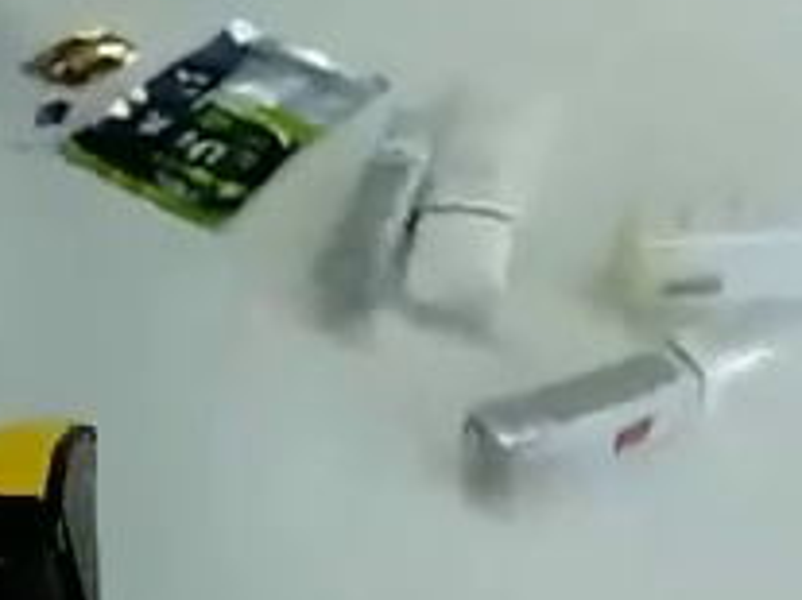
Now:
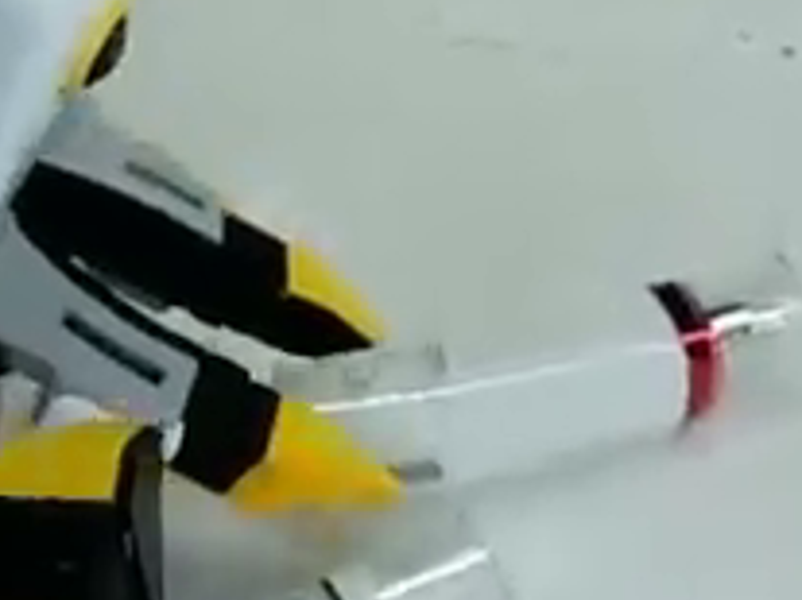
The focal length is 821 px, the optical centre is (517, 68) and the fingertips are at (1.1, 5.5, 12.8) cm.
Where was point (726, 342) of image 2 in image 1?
out of view
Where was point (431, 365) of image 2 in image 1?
[678, 222]
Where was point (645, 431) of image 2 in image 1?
out of view
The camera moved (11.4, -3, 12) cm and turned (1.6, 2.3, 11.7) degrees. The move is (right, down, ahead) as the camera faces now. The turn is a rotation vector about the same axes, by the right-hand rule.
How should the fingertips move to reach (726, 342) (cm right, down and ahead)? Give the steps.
In image 1: out of view, so can't triangulate
Depth: about 23.5 cm
Right of the camera: about 6.4 cm
Down from the camera: about 8.4 cm
From the fingertips = (right, down, depth) - fingertips = (6.4, 8.4, 23.5) - (1.1, 5.5, 12.8) = (5.3, 2.9, 10.7) cm
If I closed now, would that point be between the fingertips? no
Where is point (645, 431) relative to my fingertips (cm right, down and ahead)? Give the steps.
In image 1: out of view, so can't triangulate
Depth: about 23.5 cm
Right of the camera: about 3.9 cm
Down from the camera: about 11.3 cm
From the fingertips = (right, down, depth) - fingertips = (3.9, 11.3, 23.5) - (1.1, 5.5, 12.8) = (2.8, 5.8, 10.7) cm
If I closed now, would that point be between the fingertips? no
